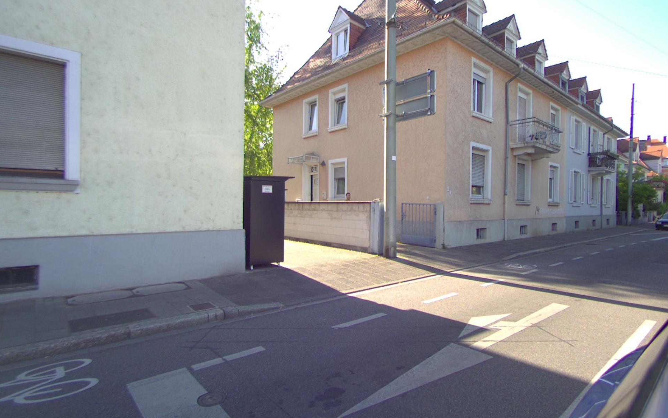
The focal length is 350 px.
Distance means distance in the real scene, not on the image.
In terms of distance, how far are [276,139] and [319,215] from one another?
32.9ft

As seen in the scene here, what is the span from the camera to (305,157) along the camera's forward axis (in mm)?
16882

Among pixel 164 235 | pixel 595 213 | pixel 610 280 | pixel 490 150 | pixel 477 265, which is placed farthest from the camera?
pixel 595 213

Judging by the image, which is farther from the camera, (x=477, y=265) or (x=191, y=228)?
(x=477, y=265)

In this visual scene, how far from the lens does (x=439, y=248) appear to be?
1179 centimetres

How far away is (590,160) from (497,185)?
13709mm

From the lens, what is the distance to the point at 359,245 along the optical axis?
10.5m

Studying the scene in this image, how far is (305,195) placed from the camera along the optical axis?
18.6m

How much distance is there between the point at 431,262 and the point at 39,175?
27.4 ft

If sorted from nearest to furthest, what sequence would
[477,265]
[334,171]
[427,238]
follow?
[477,265] < [427,238] < [334,171]

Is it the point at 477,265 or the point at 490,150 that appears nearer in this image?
the point at 477,265

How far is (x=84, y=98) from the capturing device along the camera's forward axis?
5416 mm

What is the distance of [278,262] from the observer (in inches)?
314

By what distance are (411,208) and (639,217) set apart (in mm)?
34595

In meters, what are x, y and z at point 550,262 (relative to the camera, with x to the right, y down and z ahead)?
(5.98, 1.43, 9.69)

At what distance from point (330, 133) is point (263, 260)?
10445 millimetres

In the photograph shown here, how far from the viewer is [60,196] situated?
524cm

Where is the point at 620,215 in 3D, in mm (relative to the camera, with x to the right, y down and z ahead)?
(23578, 524, 28946)

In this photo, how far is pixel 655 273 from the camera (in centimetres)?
826

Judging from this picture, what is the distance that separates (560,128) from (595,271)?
35.1 feet

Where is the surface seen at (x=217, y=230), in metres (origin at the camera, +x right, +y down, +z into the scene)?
(-2.29, 0.41, 6.78)

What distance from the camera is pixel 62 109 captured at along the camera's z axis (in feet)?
17.6

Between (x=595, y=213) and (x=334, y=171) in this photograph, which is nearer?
(x=334, y=171)
